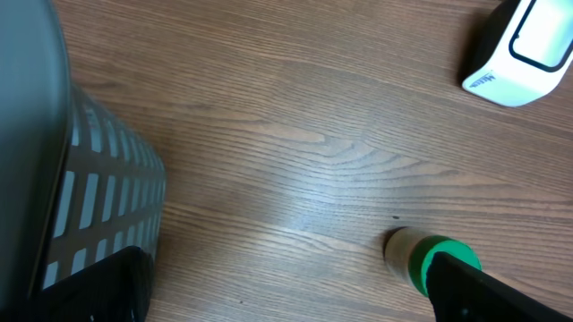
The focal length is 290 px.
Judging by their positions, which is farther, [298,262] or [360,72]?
[360,72]

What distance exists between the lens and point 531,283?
0.384 meters

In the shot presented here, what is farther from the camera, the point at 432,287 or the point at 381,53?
the point at 381,53

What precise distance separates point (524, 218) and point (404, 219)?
0.173 metres

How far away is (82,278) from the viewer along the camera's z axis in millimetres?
70

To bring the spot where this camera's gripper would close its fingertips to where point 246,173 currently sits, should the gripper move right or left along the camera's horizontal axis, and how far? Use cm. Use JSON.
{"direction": "left", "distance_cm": 4.9}

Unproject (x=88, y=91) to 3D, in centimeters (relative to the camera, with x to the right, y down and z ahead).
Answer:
(-23.5, -8.4, 34.0)

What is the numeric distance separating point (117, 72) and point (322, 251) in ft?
1.082

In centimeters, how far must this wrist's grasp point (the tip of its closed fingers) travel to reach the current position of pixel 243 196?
26.2

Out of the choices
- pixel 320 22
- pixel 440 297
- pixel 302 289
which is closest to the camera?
pixel 440 297

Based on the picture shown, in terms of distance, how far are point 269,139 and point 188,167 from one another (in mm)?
103

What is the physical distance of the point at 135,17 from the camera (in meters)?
0.355

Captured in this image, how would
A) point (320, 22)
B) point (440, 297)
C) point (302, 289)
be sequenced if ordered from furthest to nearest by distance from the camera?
point (320, 22) → point (302, 289) → point (440, 297)

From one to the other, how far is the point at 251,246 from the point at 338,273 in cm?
11.3

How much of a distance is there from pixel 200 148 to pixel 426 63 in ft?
1.047

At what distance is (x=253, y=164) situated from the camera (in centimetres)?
35.6

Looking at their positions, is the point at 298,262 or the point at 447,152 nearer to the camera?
the point at 298,262

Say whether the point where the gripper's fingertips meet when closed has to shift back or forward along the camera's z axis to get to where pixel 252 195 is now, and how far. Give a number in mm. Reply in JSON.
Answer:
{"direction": "forward", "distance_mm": 258}

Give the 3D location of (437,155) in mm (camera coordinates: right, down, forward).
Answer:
(199, -10, 384)

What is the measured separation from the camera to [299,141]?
0.365 m

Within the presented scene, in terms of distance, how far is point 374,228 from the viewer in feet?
1.203

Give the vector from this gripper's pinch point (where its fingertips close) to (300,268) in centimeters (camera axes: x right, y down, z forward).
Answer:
(1.7, 9.5, 25.7)

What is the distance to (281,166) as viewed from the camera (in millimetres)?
360

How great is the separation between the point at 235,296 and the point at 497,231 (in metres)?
0.352

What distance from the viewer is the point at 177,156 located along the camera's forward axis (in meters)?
0.347

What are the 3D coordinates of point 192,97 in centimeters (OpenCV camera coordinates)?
(-11.6, -7.9, 35.5)

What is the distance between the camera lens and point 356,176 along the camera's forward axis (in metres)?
0.369
